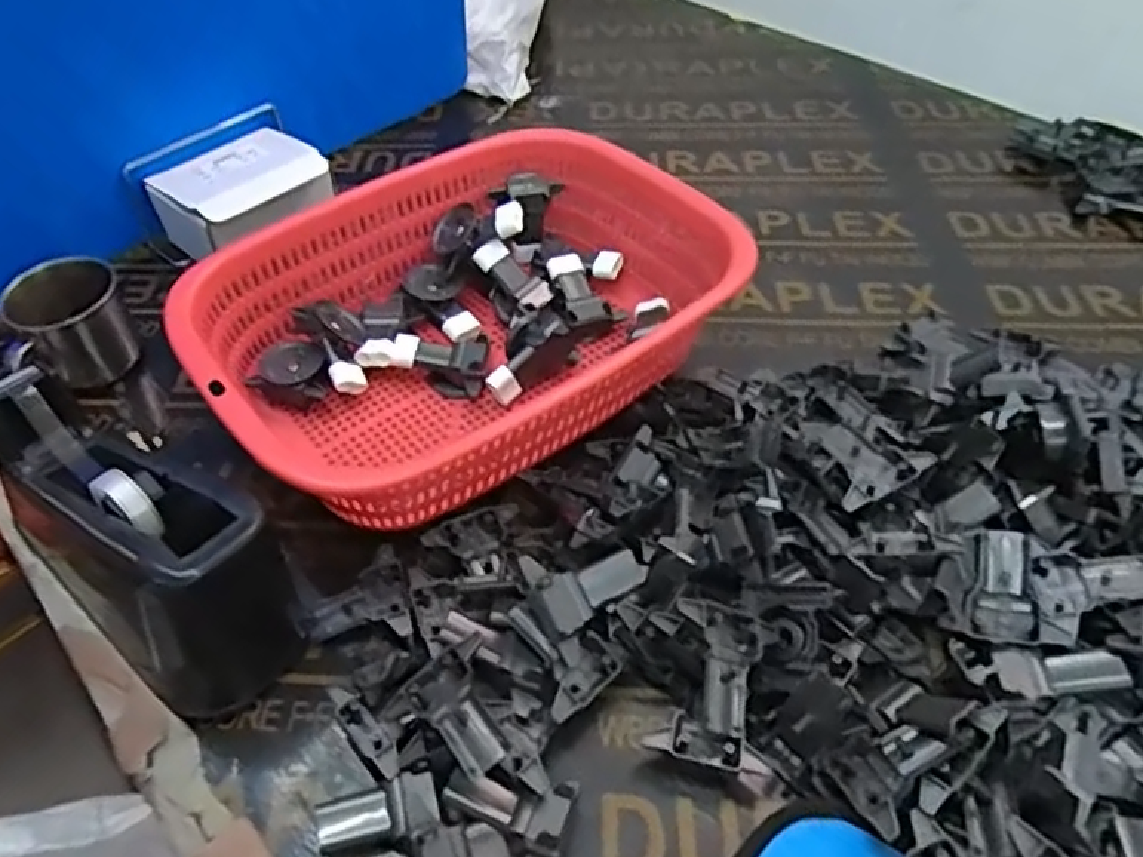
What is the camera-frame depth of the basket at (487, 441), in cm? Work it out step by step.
Edges: (236, 442), (716, 202)
Actual span across the view ~ 36.0 cm
Span in pixels = sqrt((716 - 236)**2 + (442 - 202)**2) = 537 px
Focal length ~ 870 px
Distance = focal length * actual span / span in pixels = 870 * 36.0 / 537 = 58.3 cm
